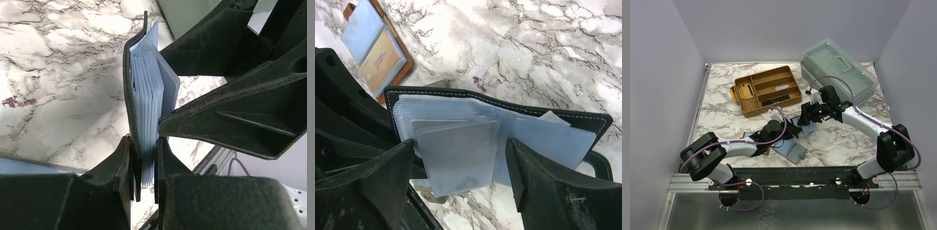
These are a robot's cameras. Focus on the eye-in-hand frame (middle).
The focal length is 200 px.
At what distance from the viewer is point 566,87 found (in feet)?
0.663

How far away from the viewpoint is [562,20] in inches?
7.73

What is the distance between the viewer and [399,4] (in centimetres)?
29.8

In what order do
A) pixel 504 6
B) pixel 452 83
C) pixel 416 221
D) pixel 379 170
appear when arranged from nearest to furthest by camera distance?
pixel 379 170, pixel 504 6, pixel 452 83, pixel 416 221

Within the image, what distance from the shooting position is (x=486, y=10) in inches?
9.21

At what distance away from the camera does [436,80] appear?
28.0 cm

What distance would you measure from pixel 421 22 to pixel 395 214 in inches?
10.05

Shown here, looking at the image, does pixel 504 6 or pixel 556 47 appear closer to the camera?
pixel 556 47

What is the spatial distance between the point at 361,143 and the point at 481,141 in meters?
0.086

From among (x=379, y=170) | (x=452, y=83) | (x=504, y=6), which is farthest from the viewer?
(x=452, y=83)

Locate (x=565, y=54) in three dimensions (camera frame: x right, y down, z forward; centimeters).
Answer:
(9.8, -6.1, 19.9)

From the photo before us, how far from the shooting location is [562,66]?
0.660ft

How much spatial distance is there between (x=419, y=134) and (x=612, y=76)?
18.0 cm

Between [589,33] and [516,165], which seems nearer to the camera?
[516,165]

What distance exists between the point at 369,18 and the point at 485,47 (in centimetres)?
20.7

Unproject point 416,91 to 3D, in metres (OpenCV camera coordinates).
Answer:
(-0.036, -0.016, 0.139)

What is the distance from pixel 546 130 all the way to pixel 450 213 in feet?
0.757

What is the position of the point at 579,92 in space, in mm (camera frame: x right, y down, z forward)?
(111, -23, 197)

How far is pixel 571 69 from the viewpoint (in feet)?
0.648

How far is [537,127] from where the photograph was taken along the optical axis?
0.431 ft

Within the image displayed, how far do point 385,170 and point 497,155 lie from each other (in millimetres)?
88

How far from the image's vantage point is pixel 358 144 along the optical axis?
0.145 meters

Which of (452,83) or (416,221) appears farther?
(416,221)
